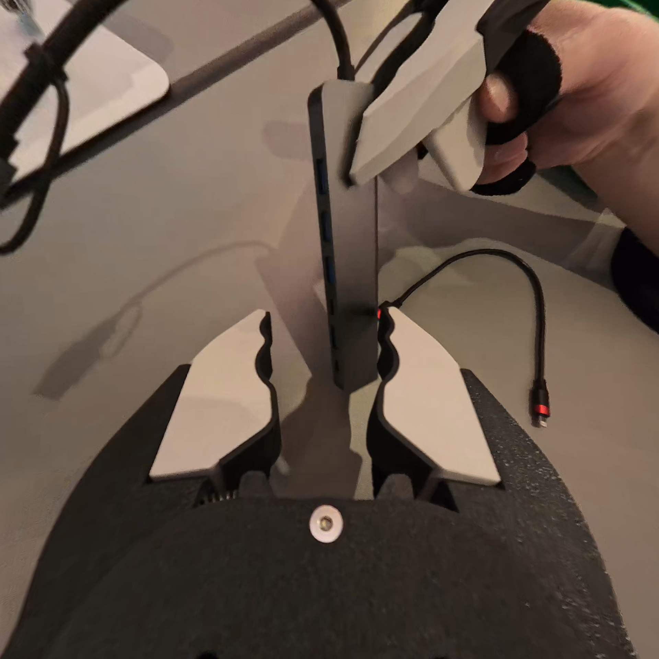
> Depth reading at the point at [607, 484], in centimeters? No need to be exact. Digits only.
19
> Please tell me the depth of the point at [108, 396] as seen from the camera. In centimeters, please. No need to be exact. Digits only.
16
> which one is more distant the point at [281, 483] or the point at [427, 51]
point at [281, 483]
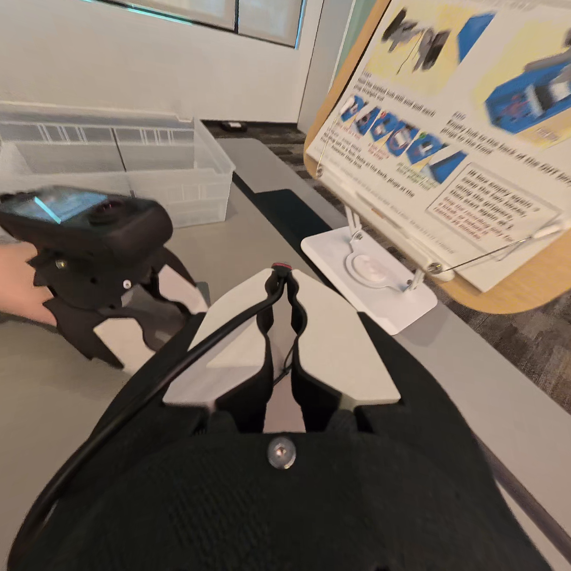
> Depth reading at the point at [288, 555], in centimeters? No need to be exact. Digits only.
4
> Please tell me the depth of the point at [238, 57] as seen from the camera. In centimeters, please. No need to be exact. Digits only.
237
> which one is more distant the point at [420, 72] or the point at [388, 322]
point at [388, 322]
